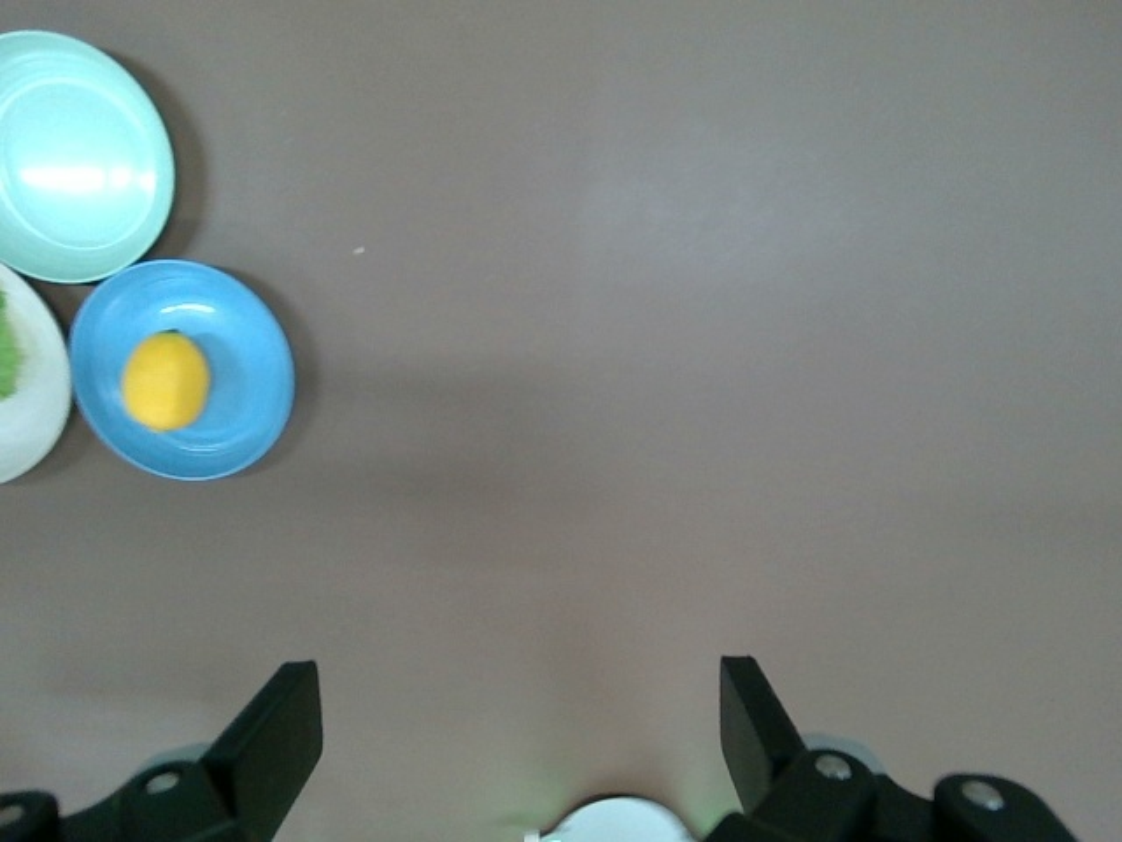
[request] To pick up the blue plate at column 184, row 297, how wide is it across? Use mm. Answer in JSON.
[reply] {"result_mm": 193}
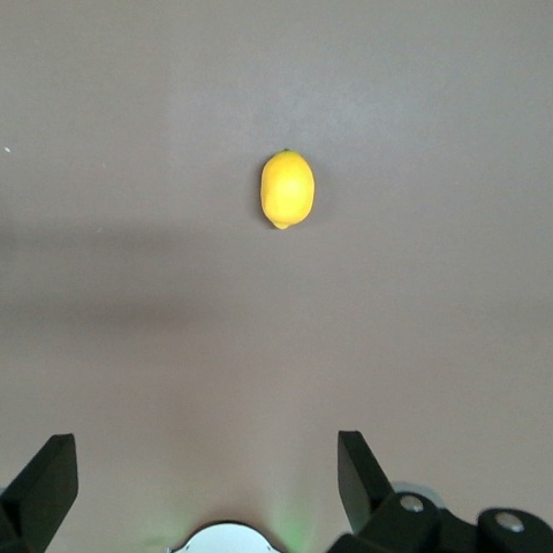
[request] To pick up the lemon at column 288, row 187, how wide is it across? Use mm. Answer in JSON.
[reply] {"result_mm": 61}
